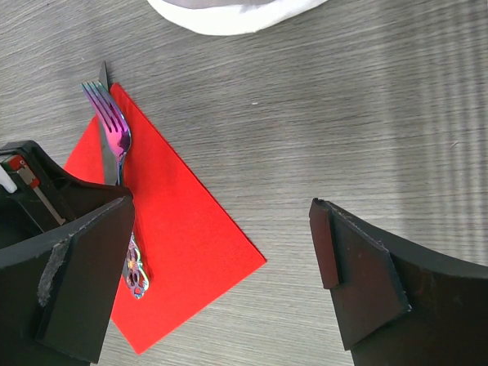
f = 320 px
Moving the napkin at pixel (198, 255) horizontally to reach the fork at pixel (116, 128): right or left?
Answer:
left
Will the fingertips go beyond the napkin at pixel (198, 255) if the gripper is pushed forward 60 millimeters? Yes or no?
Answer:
yes
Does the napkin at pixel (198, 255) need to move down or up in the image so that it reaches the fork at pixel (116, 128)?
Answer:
up
